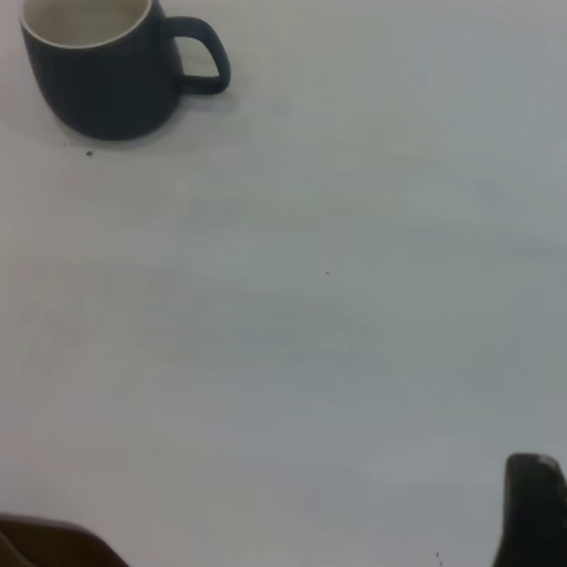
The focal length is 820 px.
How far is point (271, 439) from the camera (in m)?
0.481
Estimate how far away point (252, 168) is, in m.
0.570
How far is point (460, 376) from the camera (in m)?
0.502
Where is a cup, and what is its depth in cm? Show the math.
Location: (99, 35)
Edge pixels: (39, 86), (164, 15)
Span in pixels = sqrt((164 - 39)**2 + (86 - 15)**2) = 144 px
Real span ~ 9.7 cm
Depth = focal length * real span / span in pixels = 820 * 9.7 / 144 = 55.2 cm
